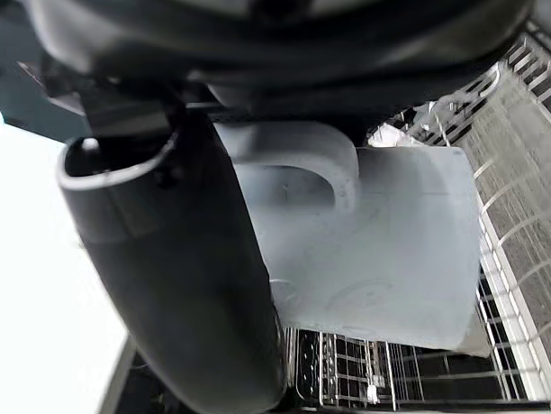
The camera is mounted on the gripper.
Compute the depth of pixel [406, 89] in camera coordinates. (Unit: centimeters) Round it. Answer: 5 centimeters
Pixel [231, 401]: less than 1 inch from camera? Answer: No
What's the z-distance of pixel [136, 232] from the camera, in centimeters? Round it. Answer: 5 centimeters
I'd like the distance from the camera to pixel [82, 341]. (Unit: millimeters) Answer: 225 millimeters
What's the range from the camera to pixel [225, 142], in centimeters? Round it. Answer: 8 centimeters
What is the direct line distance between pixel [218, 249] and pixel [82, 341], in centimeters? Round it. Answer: 25 centimeters
